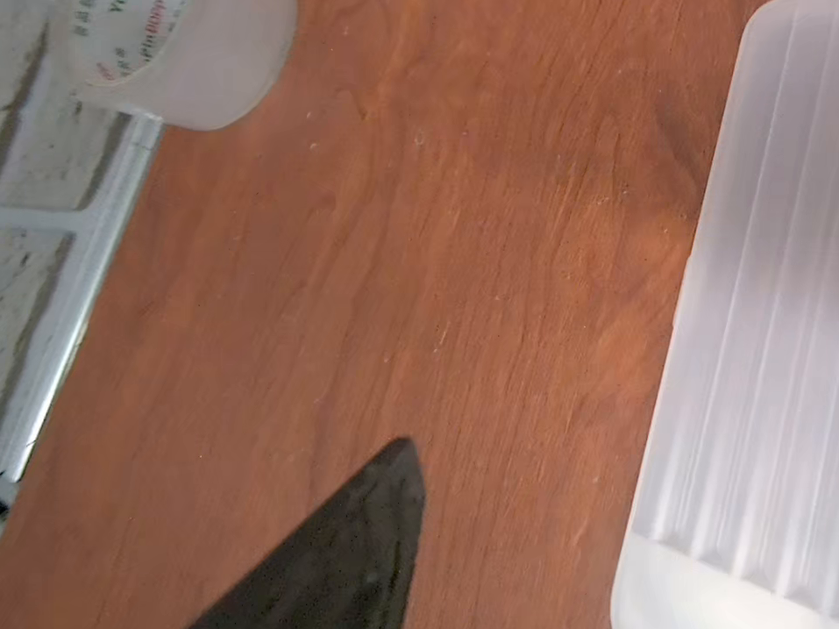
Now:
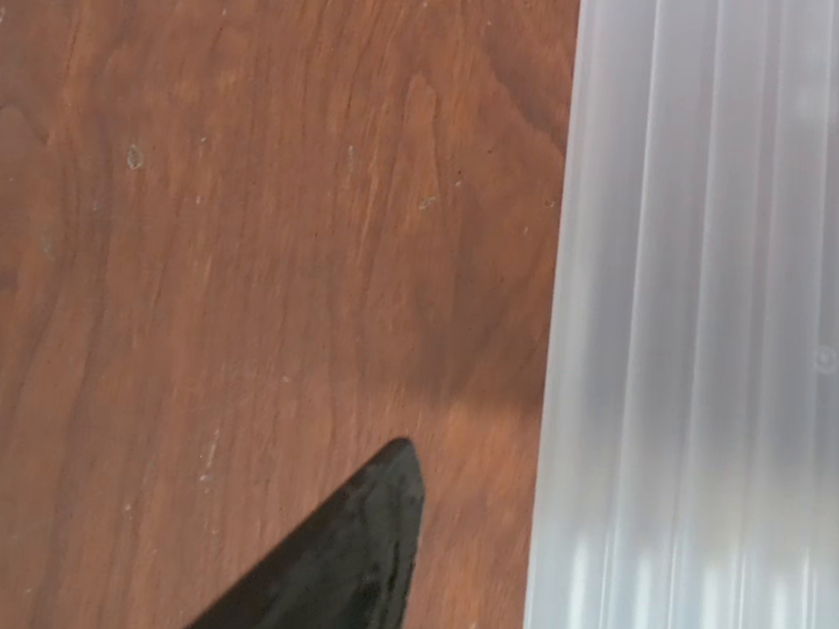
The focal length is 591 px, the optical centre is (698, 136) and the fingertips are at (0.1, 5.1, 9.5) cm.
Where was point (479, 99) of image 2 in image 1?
[646, 140]
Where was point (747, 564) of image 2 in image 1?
[782, 468]
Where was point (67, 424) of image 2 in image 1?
[354, 300]
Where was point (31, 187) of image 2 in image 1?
[351, 144]
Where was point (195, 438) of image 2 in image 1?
[433, 324]
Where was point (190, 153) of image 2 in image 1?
[455, 141]
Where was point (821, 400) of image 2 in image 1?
out of view
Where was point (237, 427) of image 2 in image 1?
[461, 322]
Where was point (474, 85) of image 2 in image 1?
[645, 130]
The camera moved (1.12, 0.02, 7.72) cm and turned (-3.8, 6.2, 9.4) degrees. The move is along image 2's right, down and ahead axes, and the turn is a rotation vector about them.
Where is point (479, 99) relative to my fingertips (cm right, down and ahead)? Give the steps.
Match in image 1: (646, 140)
Lens distortion: small
Without the rotation = (646, 140) rotated by (3.8, -6.2, -9.4) degrees = (579, 115)
Shift in x = 579 - 479 = 100 px
Pixels from centre = 579 - 698 = -119 px
Depth = (focal length × move right - pixels from centre × move ahead) / shift = (591 × 1.12 - (-119) × 7.72) / 100 = (661.92 - (-918.68)) / 100 = 1580.6 / 100 = 15.8 cm
Right of the camera = (x - centre x) × depth / focal length = (479 - 698) × 15.8 / 591 = -5.9 cm
Down from the camera = (y - centre y) × depth / focal length = (99 - 136) × 15.8 / 591 = -1.0 cm
From the fingertips = (right, down, depth) - fingertips = (-5.9, -1.0, 15.8) - (0.1, 5.1, 9.5) = (-6.0, -6.1, 6.3) cm
Would the fingertips close on that exact spot? no
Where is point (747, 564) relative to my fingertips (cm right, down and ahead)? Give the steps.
Match in image 1: (782, 468)
Lens distortion: small
Without the rotation = (782, 468) rotated by (3.8, -6.2, -9.4) degrees = (763, 402)
Shift in y = 402 - 564 = -162 px
Pixels from centre = 402 - 136 = 266 px
Depth = (focal length × move down - pixels from centre × move ahead) / shift = (591 × 0.02 - 266 × 7.72) / (-162) = (11.82 - 2053.52) / (-162) = -2041.7 / (-162) = 12.6 cm
Right of the camera ≈ 1.1 cm
Down from the camera ≈ 8.5 cm
From the fingertips = (right, down, depth) - fingertips = (1.1, 8.5, 12.6) - (0.1, 5.1, 9.5) = (1.0, 3.4, 3.1) cm
Would the fingertips close on that exact spot? no
